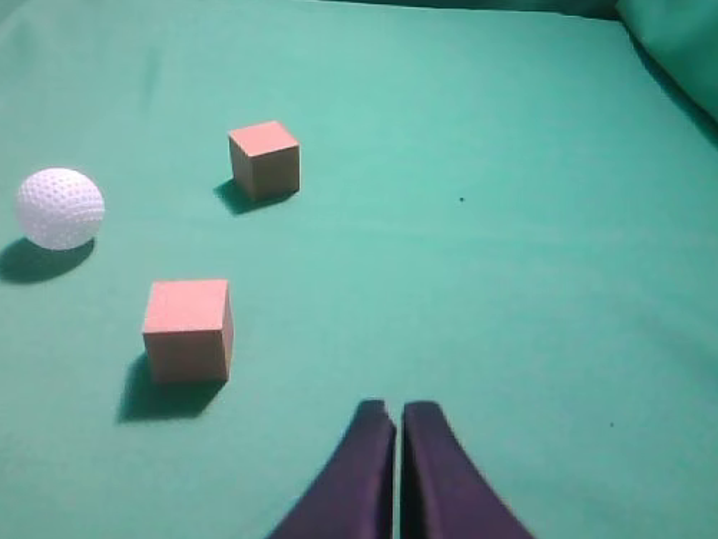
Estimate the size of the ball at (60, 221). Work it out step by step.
Actual size ~ 3.9 cm
Edges: (60, 168), (60, 251)
Size in the image = 251 - 168 = 83 px
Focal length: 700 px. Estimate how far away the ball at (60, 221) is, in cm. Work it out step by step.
Depth = focal length * actual size / size in the image = 700 * 3.9 / 83 = 32.9 cm
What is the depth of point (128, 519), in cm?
23.2
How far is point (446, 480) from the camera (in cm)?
8.8
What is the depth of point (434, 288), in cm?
32.7
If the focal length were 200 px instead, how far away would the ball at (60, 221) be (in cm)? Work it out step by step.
Depth = focal length * actual size / size in the image = 200 * 3.9 / 83 = 9.4 cm
